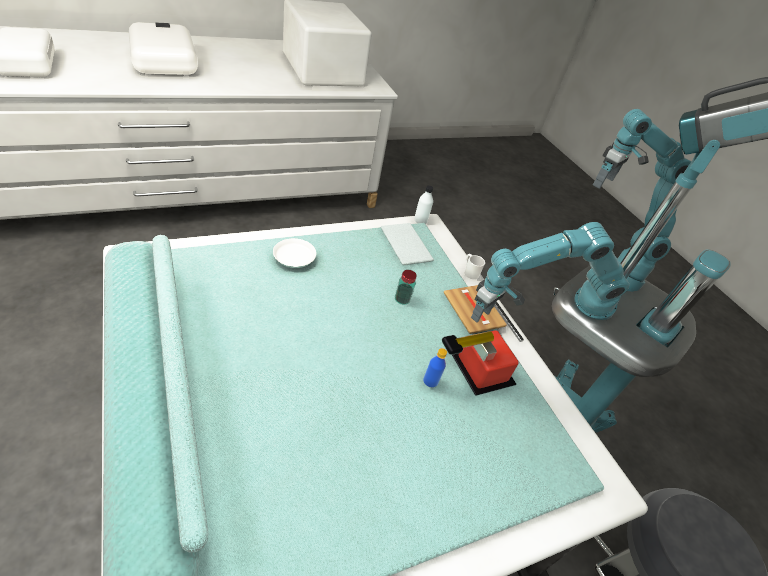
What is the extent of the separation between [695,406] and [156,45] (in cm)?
374.9

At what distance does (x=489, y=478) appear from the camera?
58.44 inches

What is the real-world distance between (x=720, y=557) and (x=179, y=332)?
6.277ft

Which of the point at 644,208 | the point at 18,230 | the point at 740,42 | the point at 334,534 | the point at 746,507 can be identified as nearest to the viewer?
the point at 334,534

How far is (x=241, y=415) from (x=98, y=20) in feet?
10.225

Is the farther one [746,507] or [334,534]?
[746,507]

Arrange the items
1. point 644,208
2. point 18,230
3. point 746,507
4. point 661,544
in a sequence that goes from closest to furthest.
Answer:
point 661,544 → point 746,507 → point 18,230 → point 644,208

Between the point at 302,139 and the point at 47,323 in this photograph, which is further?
the point at 302,139

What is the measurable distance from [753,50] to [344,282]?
11.321 ft

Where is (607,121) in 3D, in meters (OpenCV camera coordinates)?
(2.101, -1.565, 4.515)

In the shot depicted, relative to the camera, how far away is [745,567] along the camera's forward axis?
1.602 meters

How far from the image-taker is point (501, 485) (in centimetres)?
147.5

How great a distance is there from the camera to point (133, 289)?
1.577m

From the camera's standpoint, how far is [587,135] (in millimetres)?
4753

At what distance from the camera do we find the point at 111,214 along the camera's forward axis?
10.490ft

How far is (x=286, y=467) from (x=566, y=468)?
35.05 inches

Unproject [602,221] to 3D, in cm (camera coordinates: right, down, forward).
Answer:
(191.7, -58.3, 421.4)

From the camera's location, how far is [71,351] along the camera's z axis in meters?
2.422

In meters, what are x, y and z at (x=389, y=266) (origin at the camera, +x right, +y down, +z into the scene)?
(0.024, -0.095, 2.114)

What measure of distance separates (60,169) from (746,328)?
4.610 meters

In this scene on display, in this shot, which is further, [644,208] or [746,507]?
[644,208]

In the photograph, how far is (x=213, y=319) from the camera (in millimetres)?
1741

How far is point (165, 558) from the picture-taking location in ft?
3.469
